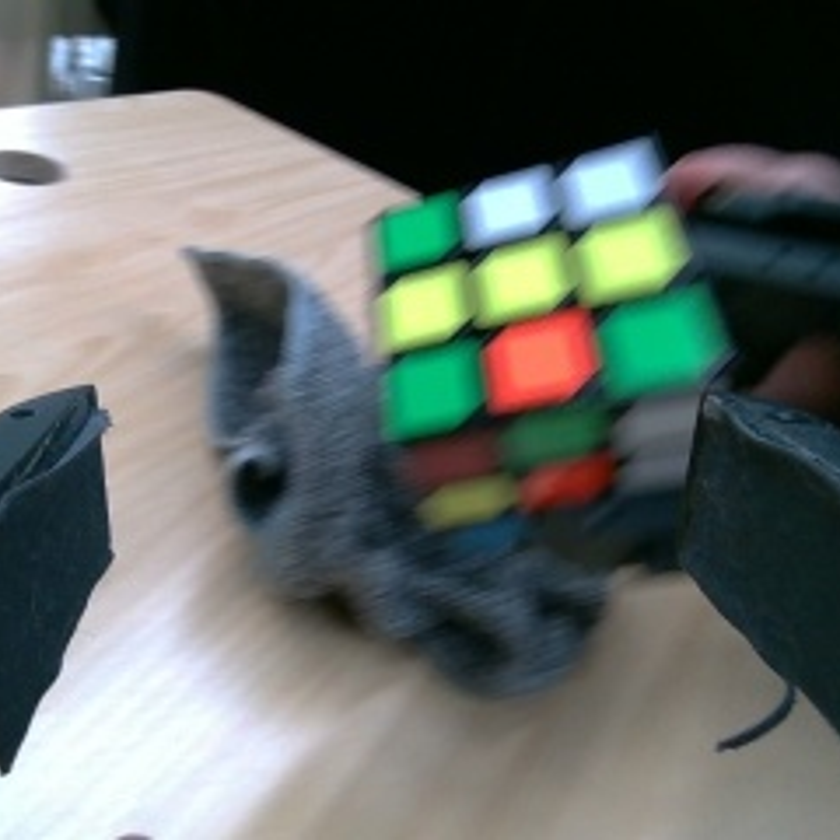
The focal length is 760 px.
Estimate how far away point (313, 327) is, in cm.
23.5
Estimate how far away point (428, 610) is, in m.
0.244
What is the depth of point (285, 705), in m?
0.221
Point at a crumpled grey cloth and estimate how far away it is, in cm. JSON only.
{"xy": [348, 481], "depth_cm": 22.0}
